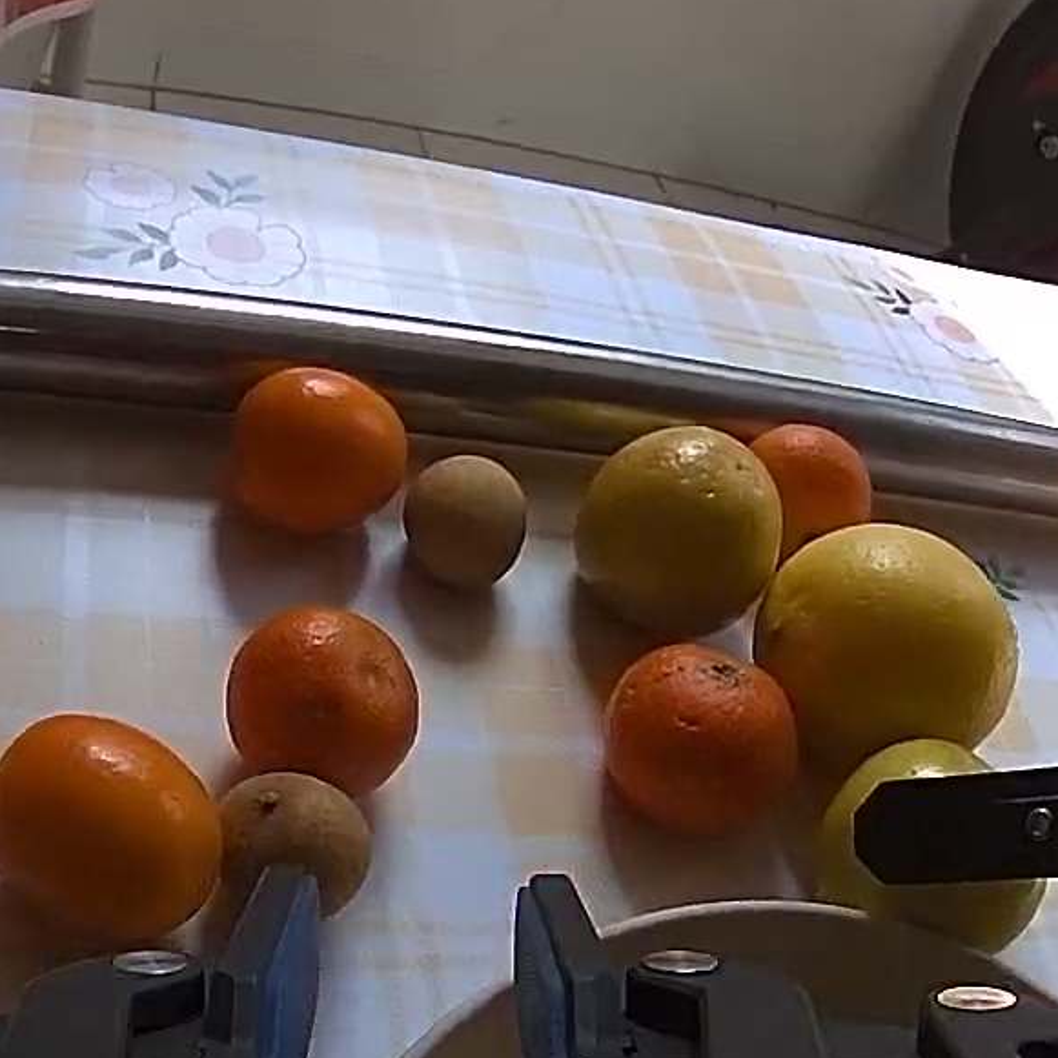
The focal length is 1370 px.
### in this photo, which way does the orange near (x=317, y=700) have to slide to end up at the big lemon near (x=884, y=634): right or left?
Right.

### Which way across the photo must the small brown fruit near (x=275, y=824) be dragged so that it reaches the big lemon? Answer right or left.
Right.

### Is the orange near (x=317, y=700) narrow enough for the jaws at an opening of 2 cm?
Nope.

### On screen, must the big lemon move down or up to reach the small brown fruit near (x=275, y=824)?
Down.

